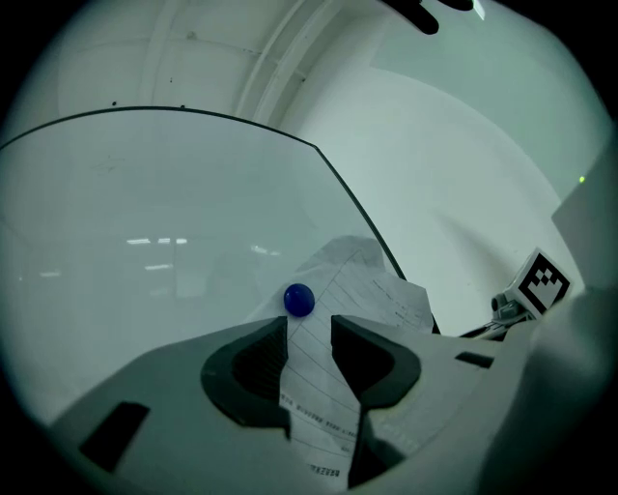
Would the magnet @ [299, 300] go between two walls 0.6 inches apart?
No.
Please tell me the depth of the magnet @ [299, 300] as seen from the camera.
Roughly 11.9 centimeters from the viewpoint.
